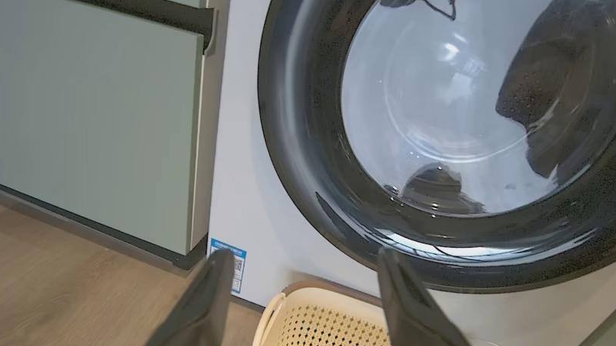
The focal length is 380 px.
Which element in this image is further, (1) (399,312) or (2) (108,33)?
(2) (108,33)

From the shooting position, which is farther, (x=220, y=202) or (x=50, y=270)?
(x=50, y=270)

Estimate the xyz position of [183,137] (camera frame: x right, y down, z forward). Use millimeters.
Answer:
(-186, -52, 562)

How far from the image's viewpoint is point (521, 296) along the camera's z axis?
51.2 centimetres

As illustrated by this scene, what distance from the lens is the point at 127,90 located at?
1.802 ft

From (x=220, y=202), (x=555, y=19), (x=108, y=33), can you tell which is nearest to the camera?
(x=555, y=19)

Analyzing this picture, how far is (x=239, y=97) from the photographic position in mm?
519

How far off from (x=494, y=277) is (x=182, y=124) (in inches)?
18.66

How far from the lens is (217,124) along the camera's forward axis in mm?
547

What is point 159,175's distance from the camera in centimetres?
60.9

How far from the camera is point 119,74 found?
541 mm

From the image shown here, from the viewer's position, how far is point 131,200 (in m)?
0.653

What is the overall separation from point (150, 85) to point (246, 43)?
0.159 meters

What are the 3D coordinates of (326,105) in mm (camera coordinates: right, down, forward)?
(23, -84, 480)

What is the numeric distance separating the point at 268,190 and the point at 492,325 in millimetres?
399

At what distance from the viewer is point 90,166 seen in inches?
25.34

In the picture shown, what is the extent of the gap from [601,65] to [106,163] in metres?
0.687

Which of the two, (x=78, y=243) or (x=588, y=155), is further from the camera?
(x=78, y=243)

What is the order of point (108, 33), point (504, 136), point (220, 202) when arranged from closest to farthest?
point (504, 136)
point (108, 33)
point (220, 202)

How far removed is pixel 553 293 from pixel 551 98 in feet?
0.892

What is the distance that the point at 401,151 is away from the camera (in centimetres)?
49.1

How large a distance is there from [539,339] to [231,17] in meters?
0.631

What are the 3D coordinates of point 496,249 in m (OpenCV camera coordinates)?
(0.235, 0.096, 0.457)
